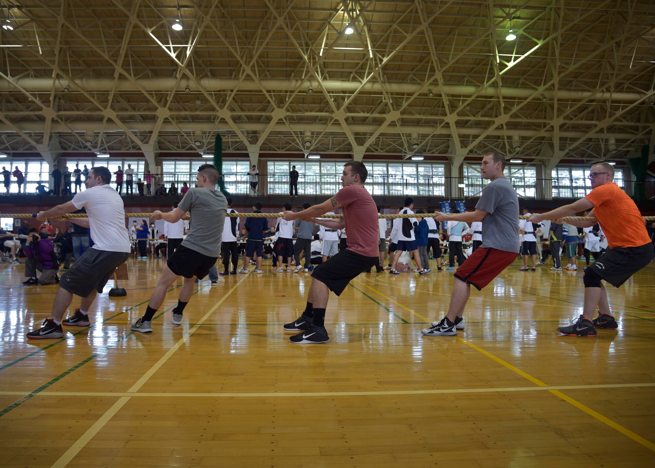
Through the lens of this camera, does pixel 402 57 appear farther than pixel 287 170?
No

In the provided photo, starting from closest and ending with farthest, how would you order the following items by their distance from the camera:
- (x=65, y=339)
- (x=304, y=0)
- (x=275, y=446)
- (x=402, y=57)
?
(x=275, y=446) < (x=65, y=339) < (x=304, y=0) < (x=402, y=57)

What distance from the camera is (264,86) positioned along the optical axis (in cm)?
2348

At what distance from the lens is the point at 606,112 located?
2825cm

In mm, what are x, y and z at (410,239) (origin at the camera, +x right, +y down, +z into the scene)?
(2262, 160, 11680)

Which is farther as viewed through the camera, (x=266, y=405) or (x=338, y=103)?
(x=338, y=103)

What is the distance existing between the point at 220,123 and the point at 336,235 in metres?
18.1

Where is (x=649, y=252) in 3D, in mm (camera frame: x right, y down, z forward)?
(3420, 191, 4570)

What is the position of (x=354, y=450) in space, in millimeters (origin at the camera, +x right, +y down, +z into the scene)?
(132, 1041, 2070)

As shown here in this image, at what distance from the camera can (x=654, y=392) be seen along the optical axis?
2.88m

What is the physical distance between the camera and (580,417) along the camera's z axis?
8.06 ft

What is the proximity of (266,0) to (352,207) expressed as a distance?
17.2 m

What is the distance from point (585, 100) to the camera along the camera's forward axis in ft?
81.9

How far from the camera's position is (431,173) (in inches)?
1305

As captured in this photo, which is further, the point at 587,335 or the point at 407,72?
the point at 407,72

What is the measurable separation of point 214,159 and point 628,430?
27.7 metres

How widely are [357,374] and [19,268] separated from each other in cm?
1506

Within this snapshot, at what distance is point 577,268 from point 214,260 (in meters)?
14.7

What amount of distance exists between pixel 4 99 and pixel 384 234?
85.3 ft

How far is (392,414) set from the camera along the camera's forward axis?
251 centimetres

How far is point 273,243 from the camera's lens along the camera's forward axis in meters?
15.5

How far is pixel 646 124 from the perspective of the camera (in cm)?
2834

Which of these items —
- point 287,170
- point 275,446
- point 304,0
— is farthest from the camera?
point 287,170
